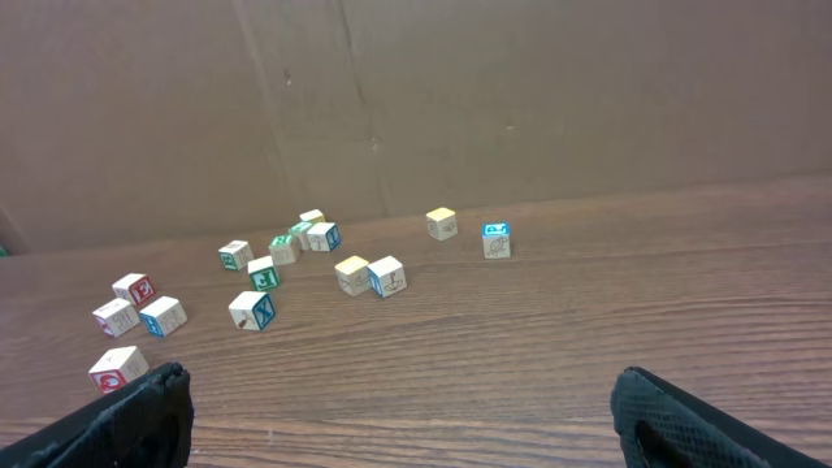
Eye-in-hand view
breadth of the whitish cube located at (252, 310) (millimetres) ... 47
